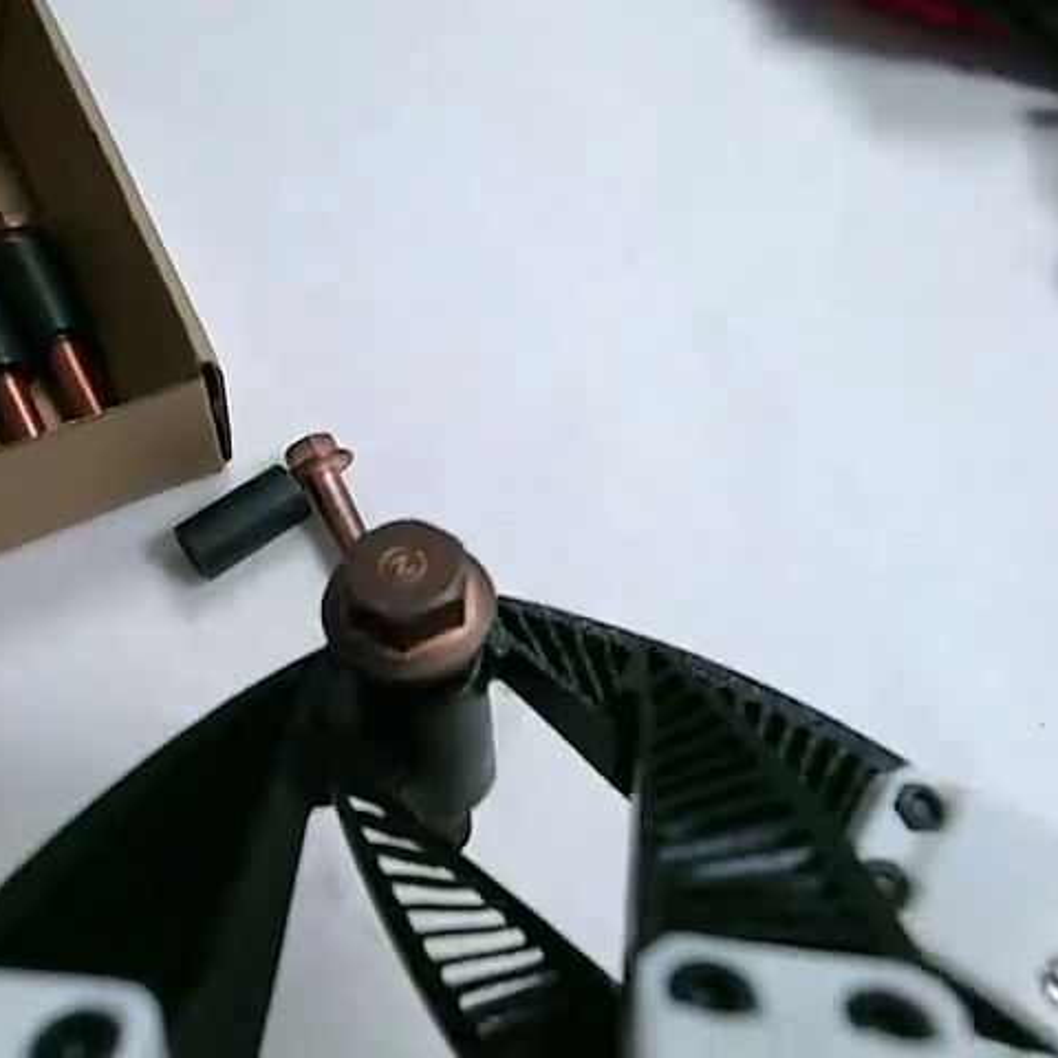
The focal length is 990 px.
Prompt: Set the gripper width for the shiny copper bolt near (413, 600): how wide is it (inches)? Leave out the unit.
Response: 0.8

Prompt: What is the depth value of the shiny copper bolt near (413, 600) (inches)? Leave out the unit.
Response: 4.8

